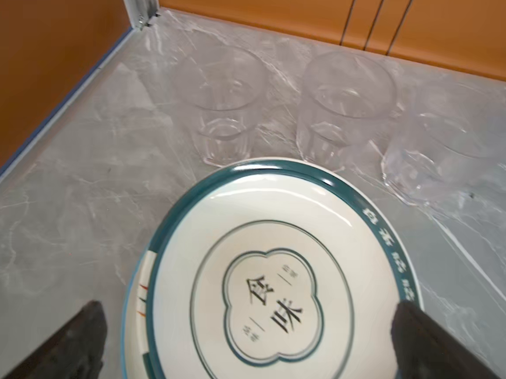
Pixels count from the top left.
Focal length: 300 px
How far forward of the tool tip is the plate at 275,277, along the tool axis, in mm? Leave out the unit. 98
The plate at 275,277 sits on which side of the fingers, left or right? right
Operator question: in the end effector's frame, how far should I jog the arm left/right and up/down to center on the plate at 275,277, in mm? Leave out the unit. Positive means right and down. (20, 93)
